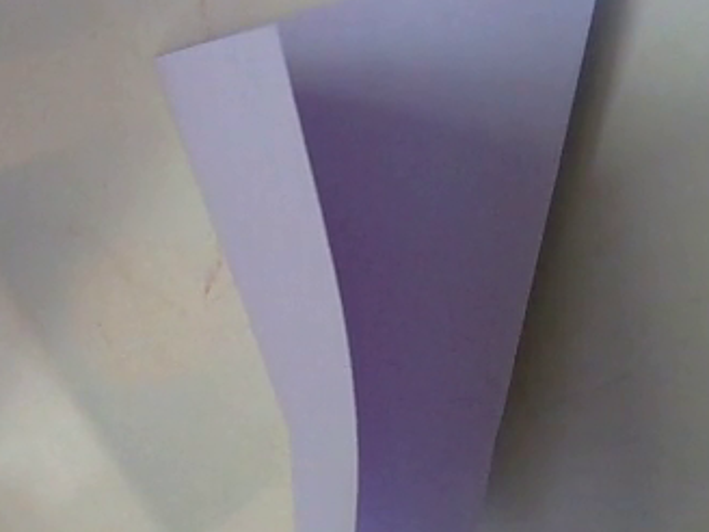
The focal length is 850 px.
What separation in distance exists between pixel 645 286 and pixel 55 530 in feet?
1.455

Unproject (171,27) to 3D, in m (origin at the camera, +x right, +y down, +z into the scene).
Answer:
(-0.029, -0.038, 0.136)

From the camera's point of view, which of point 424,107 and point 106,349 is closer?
point 424,107

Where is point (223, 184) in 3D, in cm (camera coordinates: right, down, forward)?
(-2.2, -1.3, 14.3)

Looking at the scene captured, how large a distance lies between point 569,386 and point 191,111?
0.077 metres

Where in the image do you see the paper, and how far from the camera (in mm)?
[424, 234], 90 mm

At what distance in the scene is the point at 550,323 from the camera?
0.337ft

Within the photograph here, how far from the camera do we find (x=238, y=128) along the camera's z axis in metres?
0.130

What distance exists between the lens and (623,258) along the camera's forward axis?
9.0cm

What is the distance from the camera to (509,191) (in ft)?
0.283

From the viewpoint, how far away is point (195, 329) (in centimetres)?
18.3

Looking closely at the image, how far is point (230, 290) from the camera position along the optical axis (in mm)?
162

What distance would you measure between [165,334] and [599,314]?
124 mm

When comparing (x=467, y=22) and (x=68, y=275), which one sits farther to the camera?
(x=68, y=275)

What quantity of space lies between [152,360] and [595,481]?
0.131 m

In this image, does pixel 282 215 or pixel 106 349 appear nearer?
pixel 282 215

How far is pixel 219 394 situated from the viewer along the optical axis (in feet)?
0.619

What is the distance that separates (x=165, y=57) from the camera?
0.141 metres
